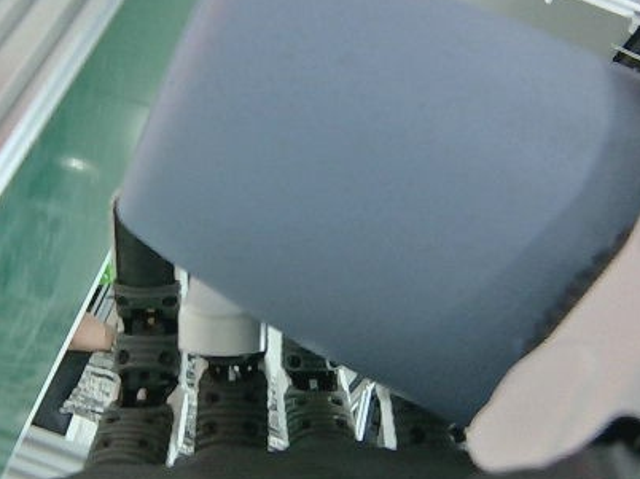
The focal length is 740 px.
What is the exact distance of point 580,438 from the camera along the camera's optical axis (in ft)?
0.273

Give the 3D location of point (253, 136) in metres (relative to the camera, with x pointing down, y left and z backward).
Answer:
(-0.016, 0.010, -0.112)

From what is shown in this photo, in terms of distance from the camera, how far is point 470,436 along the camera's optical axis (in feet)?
0.306

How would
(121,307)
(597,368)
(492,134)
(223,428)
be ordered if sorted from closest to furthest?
(597,368) → (492,134) → (223,428) → (121,307)

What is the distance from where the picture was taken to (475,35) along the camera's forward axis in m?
0.112

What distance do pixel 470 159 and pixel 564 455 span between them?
0.043m

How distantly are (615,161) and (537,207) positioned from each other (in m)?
0.013

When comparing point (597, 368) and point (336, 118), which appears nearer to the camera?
point (597, 368)

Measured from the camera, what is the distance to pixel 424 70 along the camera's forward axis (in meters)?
0.110

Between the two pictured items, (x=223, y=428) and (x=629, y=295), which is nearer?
(x=629, y=295)

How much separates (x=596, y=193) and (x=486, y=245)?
0.67 inches

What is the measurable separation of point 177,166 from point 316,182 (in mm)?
23

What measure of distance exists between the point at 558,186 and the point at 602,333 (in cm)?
2.6

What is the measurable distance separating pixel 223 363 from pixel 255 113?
0.089 meters

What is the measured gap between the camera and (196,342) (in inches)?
7.17

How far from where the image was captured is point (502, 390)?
95mm

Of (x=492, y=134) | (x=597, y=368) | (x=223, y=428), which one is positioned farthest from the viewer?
(x=223, y=428)

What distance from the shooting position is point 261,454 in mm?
109

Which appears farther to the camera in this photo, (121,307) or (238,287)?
(121,307)

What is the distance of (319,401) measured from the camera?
7.68 inches

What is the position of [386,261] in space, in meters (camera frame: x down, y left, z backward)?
(0.003, -0.010, -0.112)

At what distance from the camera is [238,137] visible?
11.3 centimetres

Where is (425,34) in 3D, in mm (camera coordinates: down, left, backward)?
(-30, -15, -111)
